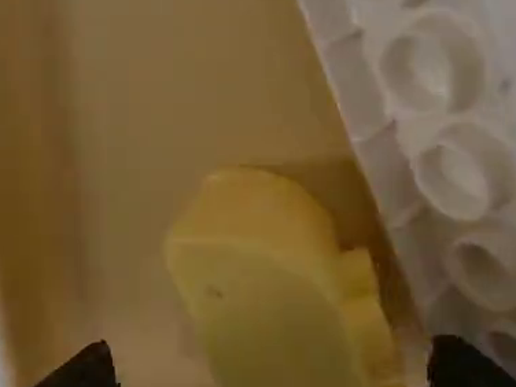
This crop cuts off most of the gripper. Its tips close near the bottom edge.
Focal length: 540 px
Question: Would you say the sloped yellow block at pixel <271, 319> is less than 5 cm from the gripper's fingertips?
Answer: yes

